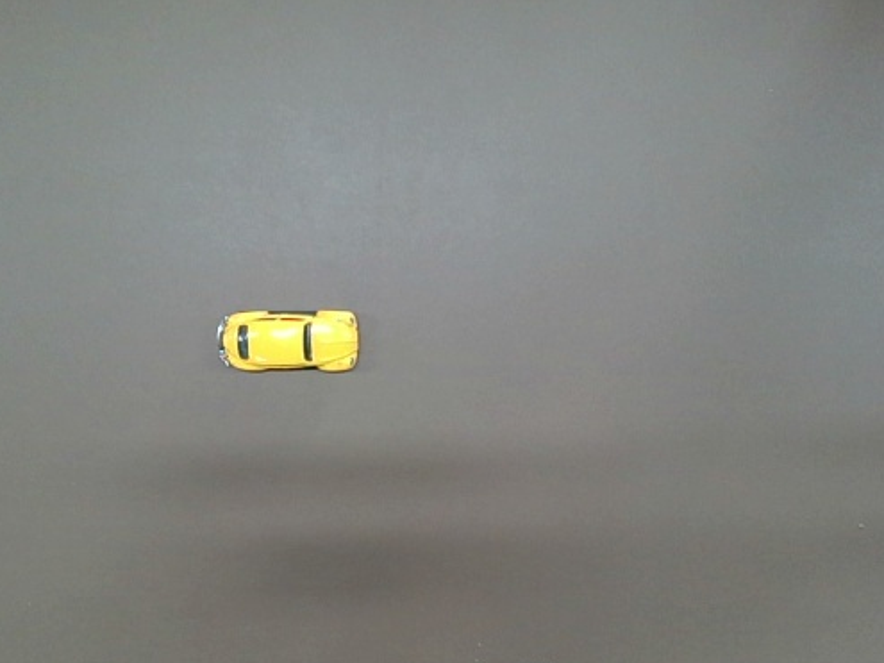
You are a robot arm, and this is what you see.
Prompt: Wider than 10 centimeters? I mean the yellow beetle car.
Response: no

